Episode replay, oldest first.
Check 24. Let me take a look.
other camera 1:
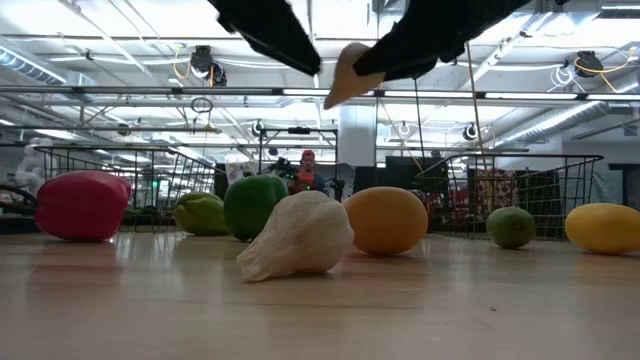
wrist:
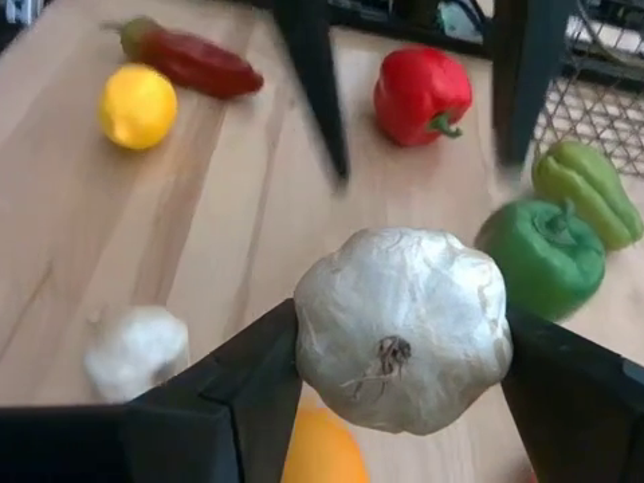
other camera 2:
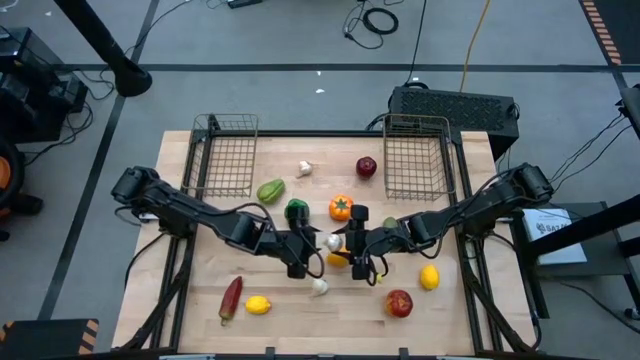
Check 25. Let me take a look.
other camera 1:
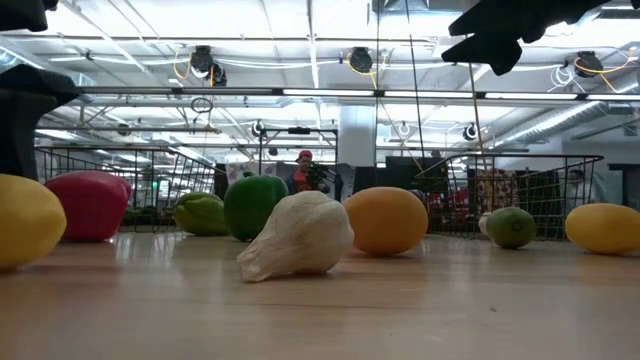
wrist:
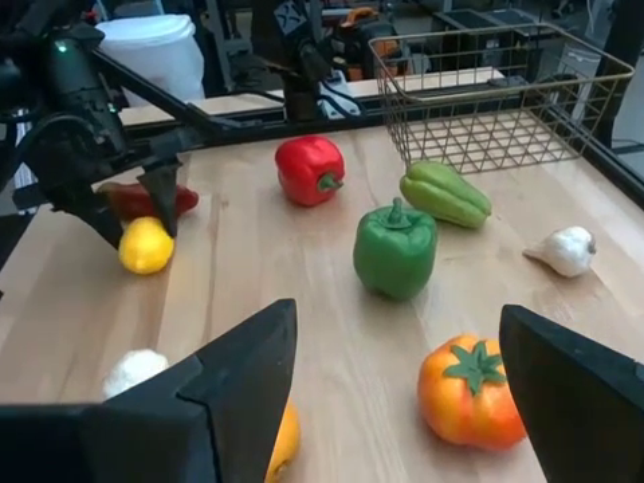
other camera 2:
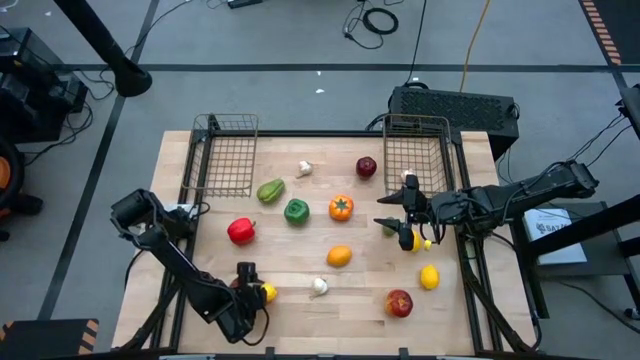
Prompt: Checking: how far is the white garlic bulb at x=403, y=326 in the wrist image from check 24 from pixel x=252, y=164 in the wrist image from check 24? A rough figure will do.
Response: about 29 cm

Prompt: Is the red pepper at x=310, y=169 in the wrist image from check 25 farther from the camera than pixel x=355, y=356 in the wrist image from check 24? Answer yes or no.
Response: yes

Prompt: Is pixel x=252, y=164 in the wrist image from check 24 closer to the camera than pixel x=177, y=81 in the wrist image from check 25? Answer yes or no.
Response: yes

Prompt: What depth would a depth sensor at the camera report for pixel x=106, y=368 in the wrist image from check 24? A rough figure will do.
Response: about 21 cm

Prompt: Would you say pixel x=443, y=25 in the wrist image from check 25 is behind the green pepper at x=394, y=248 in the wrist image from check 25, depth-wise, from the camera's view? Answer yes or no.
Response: yes

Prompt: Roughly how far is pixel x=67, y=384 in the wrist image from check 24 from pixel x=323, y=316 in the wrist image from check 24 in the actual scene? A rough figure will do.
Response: about 21 cm

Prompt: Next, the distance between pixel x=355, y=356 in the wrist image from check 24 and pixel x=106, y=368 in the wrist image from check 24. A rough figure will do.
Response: about 17 cm

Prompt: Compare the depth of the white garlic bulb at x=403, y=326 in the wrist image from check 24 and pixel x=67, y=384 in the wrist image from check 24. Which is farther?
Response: pixel x=67, y=384 in the wrist image from check 24

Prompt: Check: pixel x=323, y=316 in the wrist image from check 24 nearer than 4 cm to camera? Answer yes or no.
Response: no

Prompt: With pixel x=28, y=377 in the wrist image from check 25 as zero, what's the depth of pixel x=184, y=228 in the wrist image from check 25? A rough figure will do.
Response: about 14 cm

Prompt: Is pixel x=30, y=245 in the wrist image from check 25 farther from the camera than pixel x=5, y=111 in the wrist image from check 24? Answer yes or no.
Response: yes

